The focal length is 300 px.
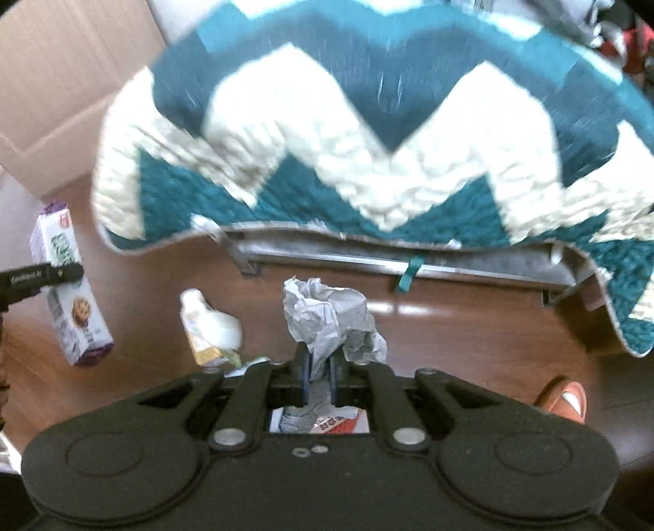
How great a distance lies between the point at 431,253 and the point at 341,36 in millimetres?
292

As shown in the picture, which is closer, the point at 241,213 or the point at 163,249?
the point at 241,213

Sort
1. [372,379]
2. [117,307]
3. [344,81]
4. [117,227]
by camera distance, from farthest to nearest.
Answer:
[117,307]
[117,227]
[344,81]
[372,379]

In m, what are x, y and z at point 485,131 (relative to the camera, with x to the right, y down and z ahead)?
(0.103, -0.093, 0.156)

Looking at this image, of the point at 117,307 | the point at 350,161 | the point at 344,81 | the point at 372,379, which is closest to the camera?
the point at 372,379

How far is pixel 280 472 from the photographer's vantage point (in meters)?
0.047

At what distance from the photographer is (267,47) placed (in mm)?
179

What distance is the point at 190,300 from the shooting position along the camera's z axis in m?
0.470

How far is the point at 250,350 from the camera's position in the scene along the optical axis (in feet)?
1.565

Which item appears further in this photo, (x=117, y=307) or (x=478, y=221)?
(x=117, y=307)

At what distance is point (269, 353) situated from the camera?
472 millimetres

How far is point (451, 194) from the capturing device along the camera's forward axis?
8.31 inches

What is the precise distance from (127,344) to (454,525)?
62.4 centimetres

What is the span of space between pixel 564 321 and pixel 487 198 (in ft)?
1.361

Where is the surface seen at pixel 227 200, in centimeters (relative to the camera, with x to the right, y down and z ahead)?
(-9.5, -7.8, 28.7)

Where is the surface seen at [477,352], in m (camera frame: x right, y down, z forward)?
(0.250, 0.119, 0.436)

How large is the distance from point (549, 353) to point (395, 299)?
0.306 m

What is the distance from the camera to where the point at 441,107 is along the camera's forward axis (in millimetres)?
151

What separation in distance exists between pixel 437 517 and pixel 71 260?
0.379 meters

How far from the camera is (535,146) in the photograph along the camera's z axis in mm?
151

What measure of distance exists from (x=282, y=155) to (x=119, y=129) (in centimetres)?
14.7

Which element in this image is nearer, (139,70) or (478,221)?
(478,221)

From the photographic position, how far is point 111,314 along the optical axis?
52.7 cm
